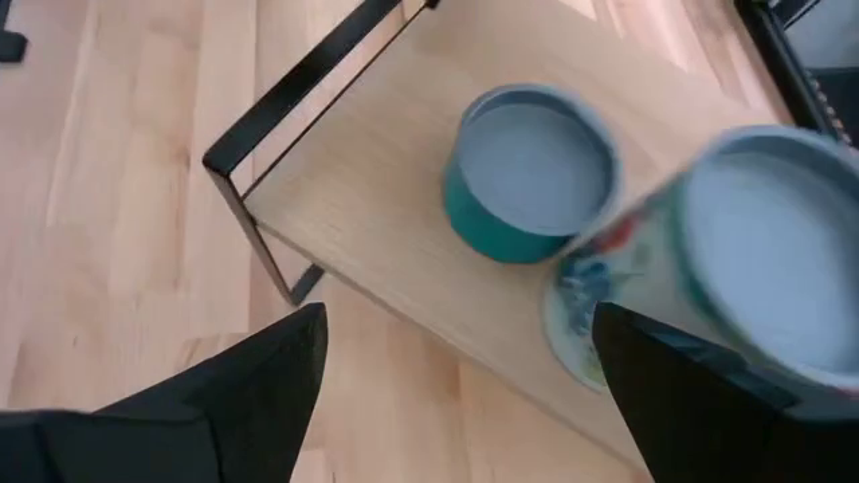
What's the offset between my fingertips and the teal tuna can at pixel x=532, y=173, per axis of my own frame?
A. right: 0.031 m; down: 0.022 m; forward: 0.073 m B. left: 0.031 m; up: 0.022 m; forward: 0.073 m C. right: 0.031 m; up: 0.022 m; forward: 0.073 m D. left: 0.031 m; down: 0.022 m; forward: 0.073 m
C. right: 0.031 m; up: 0.022 m; forward: 0.073 m

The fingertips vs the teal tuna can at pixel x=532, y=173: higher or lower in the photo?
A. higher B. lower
B. lower

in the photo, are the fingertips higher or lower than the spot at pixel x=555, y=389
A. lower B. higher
B. higher

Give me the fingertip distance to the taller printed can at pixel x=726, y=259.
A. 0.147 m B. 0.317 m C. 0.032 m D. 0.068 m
D. 0.068 m

